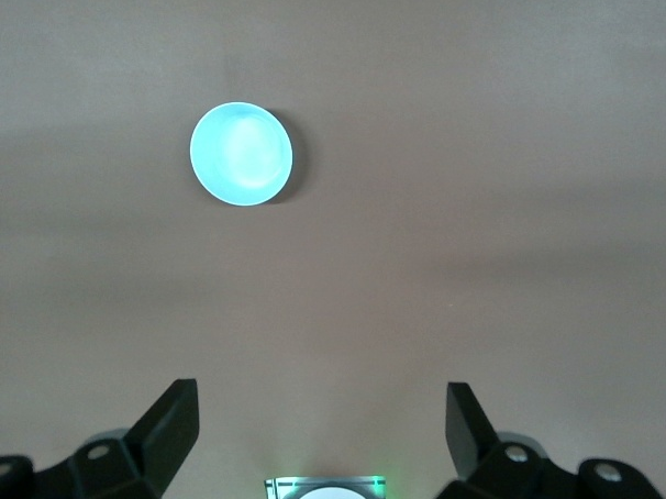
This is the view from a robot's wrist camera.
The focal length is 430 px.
| gripper approach offset of the blue bowl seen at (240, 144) | 39 centimeters |
| end effector aim correction toward the blue bowl | Left by 13 centimeters / up by 13 centimeters |
